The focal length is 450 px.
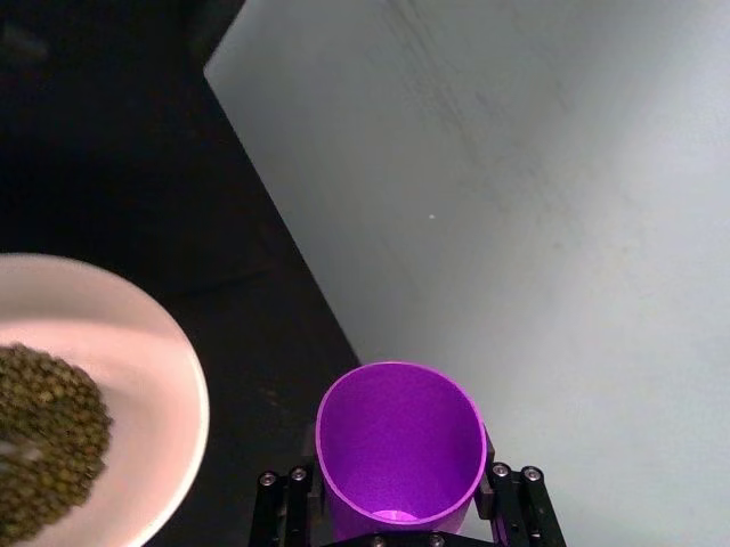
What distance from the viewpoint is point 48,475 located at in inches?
8.37

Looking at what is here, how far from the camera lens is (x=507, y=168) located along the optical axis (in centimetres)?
64.0

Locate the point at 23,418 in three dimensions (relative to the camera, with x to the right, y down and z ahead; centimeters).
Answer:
(-16.5, 7.0, 21.6)

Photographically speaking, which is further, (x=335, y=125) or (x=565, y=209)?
(x=335, y=125)

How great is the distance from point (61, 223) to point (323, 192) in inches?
20.53

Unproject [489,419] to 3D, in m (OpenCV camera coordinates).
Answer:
(0.204, 0.237, 0.726)

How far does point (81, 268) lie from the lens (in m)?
0.21

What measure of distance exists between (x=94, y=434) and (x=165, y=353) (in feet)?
0.19

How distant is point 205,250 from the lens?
1.247ft

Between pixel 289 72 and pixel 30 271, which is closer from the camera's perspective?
pixel 30 271

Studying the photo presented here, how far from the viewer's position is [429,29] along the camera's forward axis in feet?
2.15

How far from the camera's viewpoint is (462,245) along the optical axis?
0.69 meters

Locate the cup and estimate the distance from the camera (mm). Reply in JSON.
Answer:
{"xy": [397, 440], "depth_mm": 170}

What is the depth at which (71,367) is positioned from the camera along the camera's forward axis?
0.791ft

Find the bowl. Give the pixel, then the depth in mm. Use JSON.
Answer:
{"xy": [153, 388], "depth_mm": 238}

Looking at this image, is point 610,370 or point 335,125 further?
point 335,125

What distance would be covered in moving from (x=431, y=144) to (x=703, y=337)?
44.7cm

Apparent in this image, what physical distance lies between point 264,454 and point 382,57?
1.981 feet

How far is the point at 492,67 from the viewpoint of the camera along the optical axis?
62.5 cm
